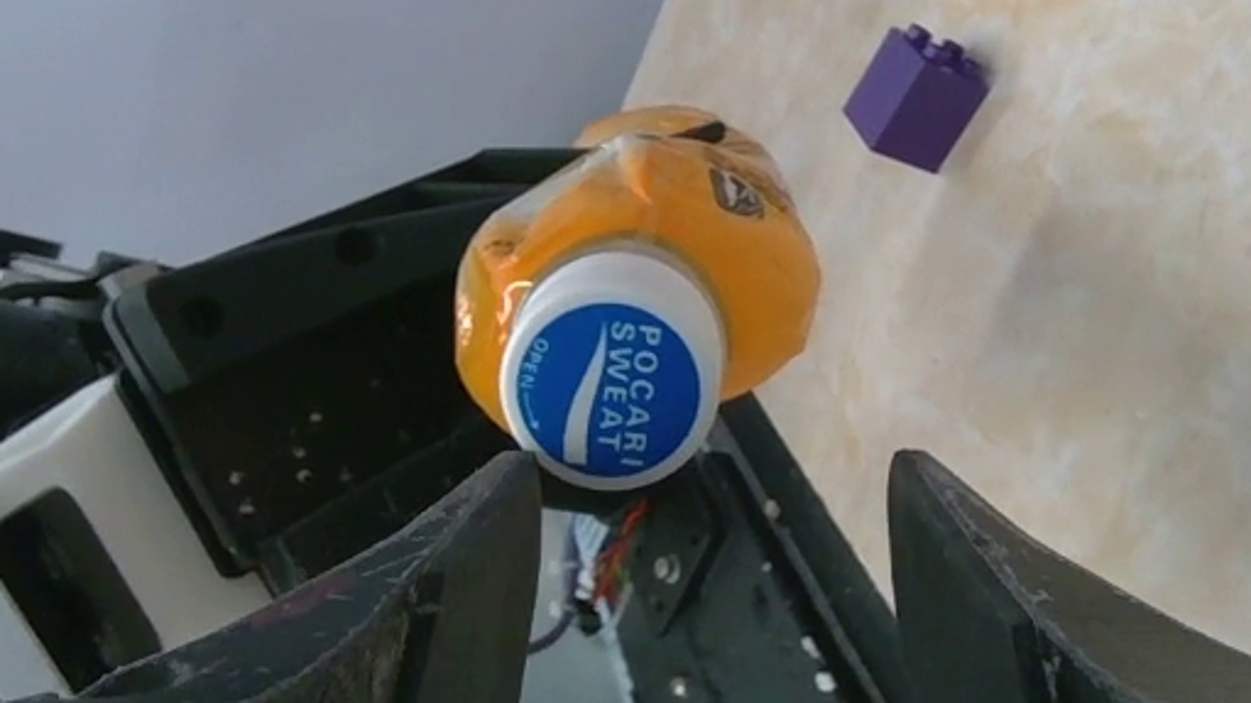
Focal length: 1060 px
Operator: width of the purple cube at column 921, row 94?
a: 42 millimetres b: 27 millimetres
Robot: a
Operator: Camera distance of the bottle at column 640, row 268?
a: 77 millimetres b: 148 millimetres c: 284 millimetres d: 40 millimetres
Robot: b
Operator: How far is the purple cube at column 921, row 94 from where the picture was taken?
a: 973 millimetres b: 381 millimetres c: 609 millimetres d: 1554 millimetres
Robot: b
